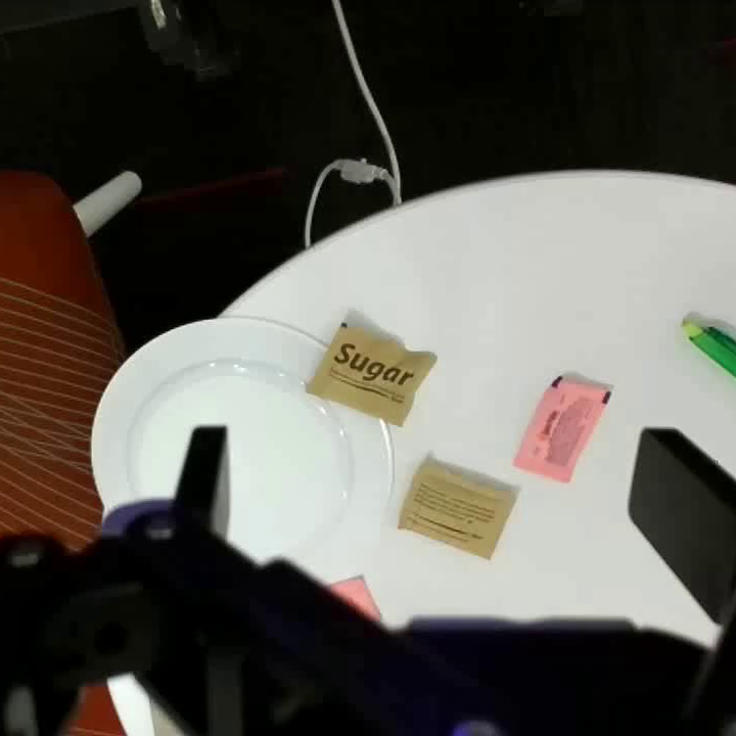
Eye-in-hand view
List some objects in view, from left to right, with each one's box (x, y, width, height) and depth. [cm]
- white plate: [91, 318, 302, 418], 45.8 cm
- white cable: [304, 158, 94, 91], 108.7 cm
- brown sugar packet: [307, 316, 129, 110], 43.3 cm
- brown sugar packet: [398, 458, 118, 101], 45.6 cm
- pink sweetener packet: [514, 376, 97, 106], 43.5 cm

